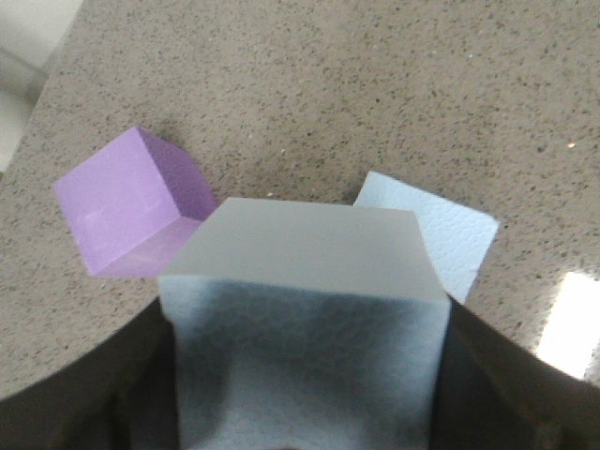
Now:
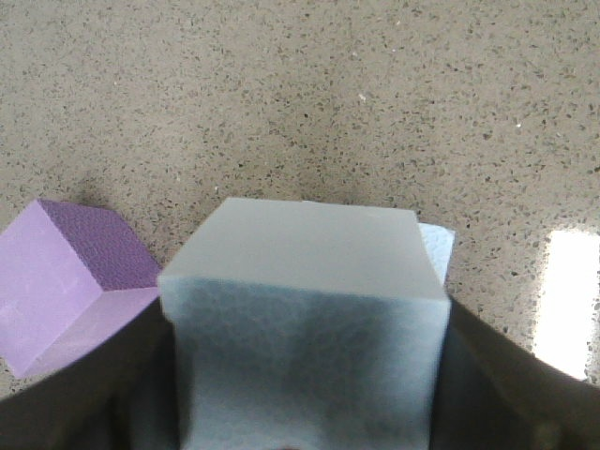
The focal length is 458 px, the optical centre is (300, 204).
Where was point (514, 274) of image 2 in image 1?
[538, 277]
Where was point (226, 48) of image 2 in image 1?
[317, 26]
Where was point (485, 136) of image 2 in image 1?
[539, 149]
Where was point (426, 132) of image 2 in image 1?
[485, 136]
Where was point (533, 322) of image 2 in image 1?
[546, 322]
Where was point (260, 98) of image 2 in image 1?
[338, 77]
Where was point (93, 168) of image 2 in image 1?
[176, 112]
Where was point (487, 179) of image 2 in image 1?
[533, 188]
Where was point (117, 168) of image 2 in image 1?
[198, 116]
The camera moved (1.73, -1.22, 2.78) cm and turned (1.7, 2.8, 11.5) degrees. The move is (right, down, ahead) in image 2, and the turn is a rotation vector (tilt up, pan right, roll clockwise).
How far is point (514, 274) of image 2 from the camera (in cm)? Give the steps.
Same point in image 1: (538, 277)
Lens distortion: small
Without the rotation = (538, 277) rotated by (-1.7, -2.8, -11.5) degrees = (522, 243)
Disparity in y = 243 - 274 = -31 px
Pixels from centre = 243 - 204 = 39 px
Depth = (focal length × move down - pixels from centre × move ahead) / disparity = (458 × (-1.22) - 39 × 2.78) / (-31) = (-558.76 - 108.42) / (-31) = -667.18 / (-31) = 21.5 cm
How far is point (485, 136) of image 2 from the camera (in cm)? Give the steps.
Same point in image 1: (539, 149)
Lens distortion: small
Without the rotation = (539, 149) rotated by (-1.7, -2.8, -11.5) degrees = (497, 121)
Disparity in y = 121 - 136 = -15 px
Pixels from centre = 121 - 204 = -83 px
Depth = (focal length × move down - pixels from centre × move ahead) / disparity = (458 × (-1.22) - (-83) × 2.78) / (-15) = (-558.76 - (-230.74)) / (-15) = -328.02 / (-15) = 21.9 cm
